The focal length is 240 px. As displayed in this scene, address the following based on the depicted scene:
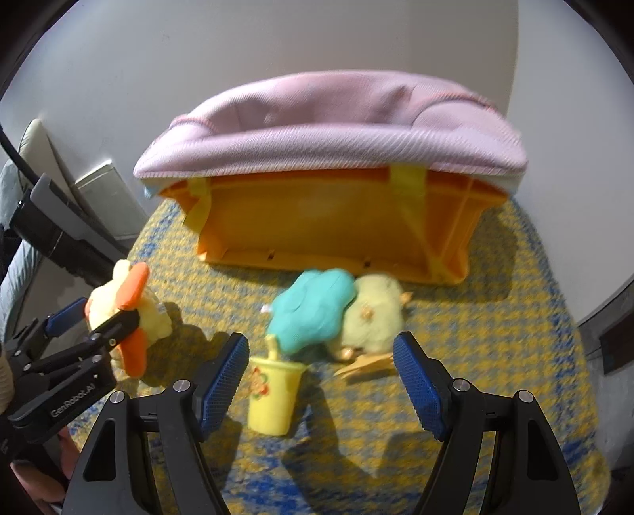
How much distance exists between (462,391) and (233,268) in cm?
24.1

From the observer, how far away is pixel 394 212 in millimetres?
163

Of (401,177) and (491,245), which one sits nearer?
(401,177)

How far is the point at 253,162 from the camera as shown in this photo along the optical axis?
0.437 ft

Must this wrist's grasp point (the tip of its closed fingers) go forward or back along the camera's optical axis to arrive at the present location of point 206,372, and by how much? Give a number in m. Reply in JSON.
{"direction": "back", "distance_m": 0.049}

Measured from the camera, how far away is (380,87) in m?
0.204

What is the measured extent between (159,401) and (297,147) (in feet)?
0.444

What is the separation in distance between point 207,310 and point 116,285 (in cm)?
10.4

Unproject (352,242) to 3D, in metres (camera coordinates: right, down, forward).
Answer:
(0.031, -0.026, 0.212)

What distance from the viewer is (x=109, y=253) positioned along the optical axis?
1.696 ft

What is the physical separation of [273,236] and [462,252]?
17.6 cm

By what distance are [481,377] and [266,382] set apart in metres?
0.174

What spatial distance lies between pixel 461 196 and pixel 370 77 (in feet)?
0.621

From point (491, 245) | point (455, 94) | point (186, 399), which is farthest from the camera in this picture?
point (491, 245)

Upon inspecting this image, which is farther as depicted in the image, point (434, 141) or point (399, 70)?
point (399, 70)

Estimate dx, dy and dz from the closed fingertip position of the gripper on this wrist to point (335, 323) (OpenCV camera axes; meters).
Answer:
(0.012, -0.001, 0.036)

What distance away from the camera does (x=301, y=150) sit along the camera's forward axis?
0.123 metres

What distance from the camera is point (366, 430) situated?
0.153 metres

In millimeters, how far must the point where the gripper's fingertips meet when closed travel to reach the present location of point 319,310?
39

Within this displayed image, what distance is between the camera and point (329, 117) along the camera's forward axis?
9.49 inches

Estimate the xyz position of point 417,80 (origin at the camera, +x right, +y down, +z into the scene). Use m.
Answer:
(0.110, -0.209, 0.187)

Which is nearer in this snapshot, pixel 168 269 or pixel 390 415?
pixel 390 415

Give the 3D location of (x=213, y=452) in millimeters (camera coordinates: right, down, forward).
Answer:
(-87, 153, 151)

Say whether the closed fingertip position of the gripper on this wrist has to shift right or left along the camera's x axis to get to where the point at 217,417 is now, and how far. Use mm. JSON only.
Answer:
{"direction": "left", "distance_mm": 36}

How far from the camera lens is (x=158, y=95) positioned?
30.3 cm

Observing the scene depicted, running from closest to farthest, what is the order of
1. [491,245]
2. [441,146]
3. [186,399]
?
1. [186,399]
2. [441,146]
3. [491,245]

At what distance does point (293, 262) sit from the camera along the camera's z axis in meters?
0.242
